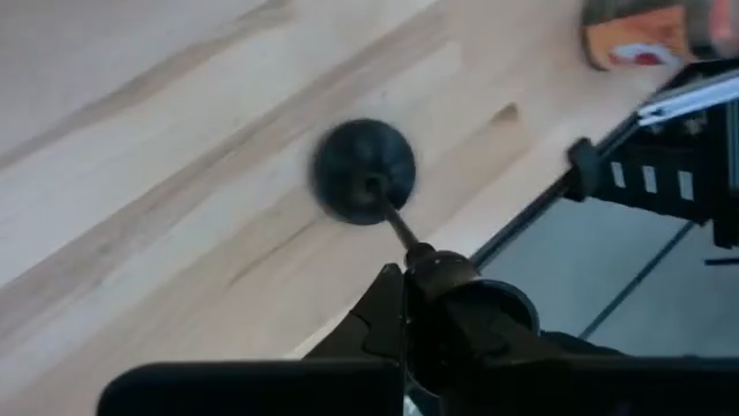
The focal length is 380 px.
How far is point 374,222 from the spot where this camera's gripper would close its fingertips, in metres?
0.133

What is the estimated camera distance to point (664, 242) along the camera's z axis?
2053 mm

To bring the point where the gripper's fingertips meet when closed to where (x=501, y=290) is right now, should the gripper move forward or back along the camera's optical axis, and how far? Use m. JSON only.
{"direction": "back", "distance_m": 0.025}

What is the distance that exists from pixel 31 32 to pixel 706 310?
3463 millimetres

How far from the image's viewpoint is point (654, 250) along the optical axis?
2031 millimetres

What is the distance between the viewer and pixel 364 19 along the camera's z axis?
0.737 ft

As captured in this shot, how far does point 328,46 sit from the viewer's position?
220 millimetres

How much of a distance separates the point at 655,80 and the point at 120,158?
0.456 m

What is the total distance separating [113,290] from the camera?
201 mm

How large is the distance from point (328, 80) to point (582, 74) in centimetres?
23.0

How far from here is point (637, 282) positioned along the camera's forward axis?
79.85 inches

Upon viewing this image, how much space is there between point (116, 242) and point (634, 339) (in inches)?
106.64

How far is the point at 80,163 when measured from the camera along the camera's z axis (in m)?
0.180

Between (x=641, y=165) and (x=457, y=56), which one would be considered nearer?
(x=457, y=56)

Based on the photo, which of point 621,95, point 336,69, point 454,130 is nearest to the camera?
point 336,69

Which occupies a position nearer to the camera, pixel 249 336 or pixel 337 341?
pixel 337 341

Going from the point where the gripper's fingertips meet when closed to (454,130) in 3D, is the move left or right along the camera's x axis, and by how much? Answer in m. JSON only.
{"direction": "right", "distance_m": 0.050}

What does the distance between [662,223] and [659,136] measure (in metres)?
1.930

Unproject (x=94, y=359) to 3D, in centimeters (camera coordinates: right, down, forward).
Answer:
(-15.4, 8.2, 20.5)

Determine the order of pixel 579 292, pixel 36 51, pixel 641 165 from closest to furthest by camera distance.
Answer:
pixel 36 51, pixel 641 165, pixel 579 292

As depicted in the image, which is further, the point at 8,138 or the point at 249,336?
the point at 249,336

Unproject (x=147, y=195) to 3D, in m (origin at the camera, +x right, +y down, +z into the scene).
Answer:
(-0.119, -0.009, 0.196)

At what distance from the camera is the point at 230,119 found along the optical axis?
206 mm

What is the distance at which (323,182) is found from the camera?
0.229m

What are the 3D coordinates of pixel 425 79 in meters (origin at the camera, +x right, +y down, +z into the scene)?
(0.036, -0.090, 0.253)

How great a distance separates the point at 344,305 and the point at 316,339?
0.030 m

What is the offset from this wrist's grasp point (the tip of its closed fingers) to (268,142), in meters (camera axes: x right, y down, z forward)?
(-0.071, -0.060, 0.109)
